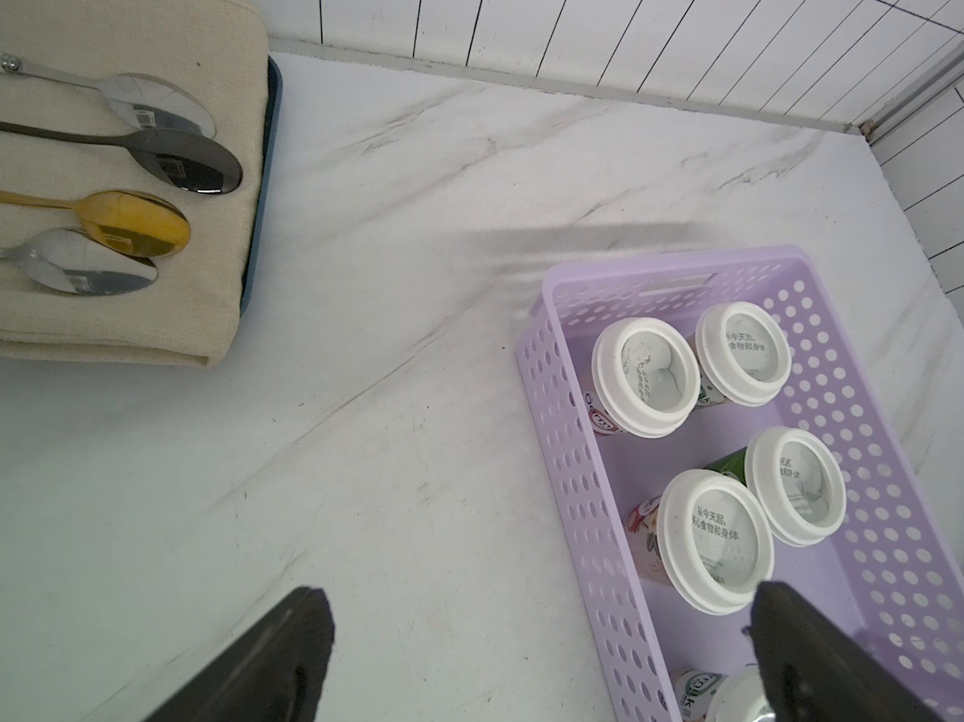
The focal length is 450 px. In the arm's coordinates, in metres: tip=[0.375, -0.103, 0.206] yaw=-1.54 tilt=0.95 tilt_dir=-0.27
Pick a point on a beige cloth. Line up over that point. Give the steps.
Beige cloth: at (94, 14)
Where the gripper would land: (397, 578)
Error right in the picture ~ -0.217 m
Error up in the picture ~ 0.294 m
Picture right, in the arm's axes = (cos(yaw), sin(yaw)) = (cos(-1.54), sin(-1.54)) = (0.031, -1.000)
Picture up, in the arm's axes = (-sin(yaw), cos(yaw)) = (1.000, 0.031)
Move = error right * picture right + error up * picture up = -0.217 * (0.031, -1.000) + 0.294 * (1.000, 0.031) = (0.287, 0.226) m
New position = tip + move = (0.375, -0.103) + (0.287, 0.226) = (0.662, 0.123) m
Length of the move = sqrt(0.287**2 + 0.226**2) = 0.365 m
Lined up already (within 0.02 m)? 0.365 >= 0.02, so no
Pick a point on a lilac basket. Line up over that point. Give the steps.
Lilac basket: at (881, 577)
Where the gripper would land: (397, 578)
Error right in the picture ~ 0.360 m
Error up in the picture ~ -0.004 m
Picture right, in the arm's axes = (cos(yaw), sin(yaw)) = (cos(-1.54), sin(-1.54)) = (0.031, -1.000)
Picture up, in the arm's axes = (-sin(yaw), cos(yaw)) = (1.000, 0.031)
Move = error right * picture right + error up * picture up = 0.360 * (0.031, -1.000) + (-0.004) * (1.000, 0.031) = (0.007, -0.360) m
New position = tip + move = (0.375, -0.103) + (0.007, -0.360) = (0.382, -0.463) m
Length of the move = sqrt(0.007**2 + (-0.360)**2) = 0.360 m
Lined up already (within 0.02 m)? 0.360 >= 0.02, so no
